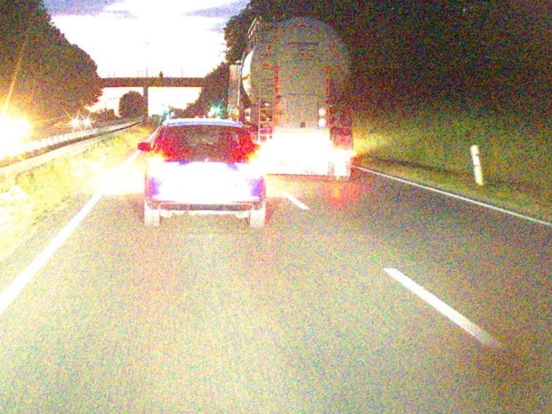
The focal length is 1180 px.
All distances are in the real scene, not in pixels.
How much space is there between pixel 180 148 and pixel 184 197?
61cm

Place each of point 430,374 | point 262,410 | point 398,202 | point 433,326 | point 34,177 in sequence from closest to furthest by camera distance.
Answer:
1. point 262,410
2. point 430,374
3. point 433,326
4. point 34,177
5. point 398,202

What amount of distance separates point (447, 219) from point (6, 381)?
1225cm

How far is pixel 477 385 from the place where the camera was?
23.2ft

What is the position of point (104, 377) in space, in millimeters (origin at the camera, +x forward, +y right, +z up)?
(7023, -1018, -956)

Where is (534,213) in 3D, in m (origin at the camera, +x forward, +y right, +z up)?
(19.70, 4.22, -0.10)

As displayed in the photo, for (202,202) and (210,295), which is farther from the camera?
(202,202)

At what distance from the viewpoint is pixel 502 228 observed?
55.5ft

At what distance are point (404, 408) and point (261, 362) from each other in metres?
1.34

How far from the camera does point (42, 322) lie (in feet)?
28.6

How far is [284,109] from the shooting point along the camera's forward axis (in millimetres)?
27721

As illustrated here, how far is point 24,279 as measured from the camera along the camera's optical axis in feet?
35.7

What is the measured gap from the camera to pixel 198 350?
7837 millimetres

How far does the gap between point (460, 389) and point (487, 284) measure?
179 inches

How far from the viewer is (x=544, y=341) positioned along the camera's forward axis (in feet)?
28.1

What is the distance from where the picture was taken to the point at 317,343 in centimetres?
821

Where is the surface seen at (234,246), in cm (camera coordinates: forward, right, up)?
(1405, -50, -45)

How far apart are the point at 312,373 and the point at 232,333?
1362mm

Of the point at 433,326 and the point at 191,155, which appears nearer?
the point at 433,326

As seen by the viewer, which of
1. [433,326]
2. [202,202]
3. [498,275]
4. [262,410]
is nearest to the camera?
[262,410]

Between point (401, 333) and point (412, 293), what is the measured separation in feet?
6.34

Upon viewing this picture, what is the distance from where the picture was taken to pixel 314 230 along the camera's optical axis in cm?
1624

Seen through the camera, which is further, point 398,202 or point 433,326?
point 398,202
